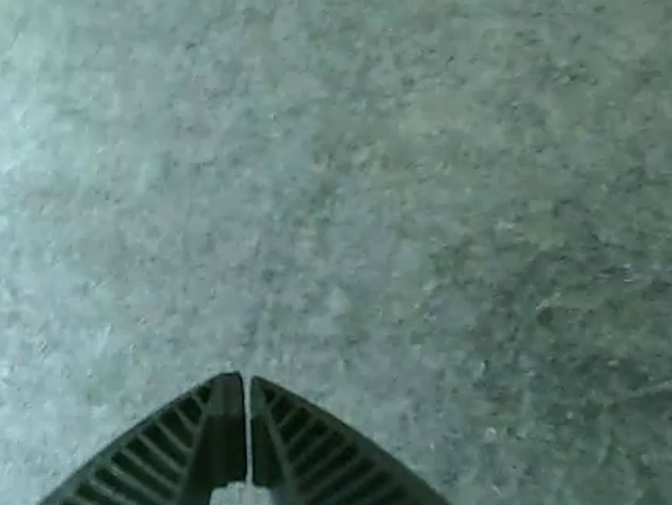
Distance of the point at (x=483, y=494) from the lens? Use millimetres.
approx. 264 mm
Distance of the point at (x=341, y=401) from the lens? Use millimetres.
approx. 263 mm
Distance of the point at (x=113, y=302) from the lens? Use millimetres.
approx. 271 mm
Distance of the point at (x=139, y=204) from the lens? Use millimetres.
approx. 279 mm
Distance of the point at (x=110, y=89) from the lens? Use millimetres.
approx. 287 mm
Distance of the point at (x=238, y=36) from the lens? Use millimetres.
approx. 291 mm
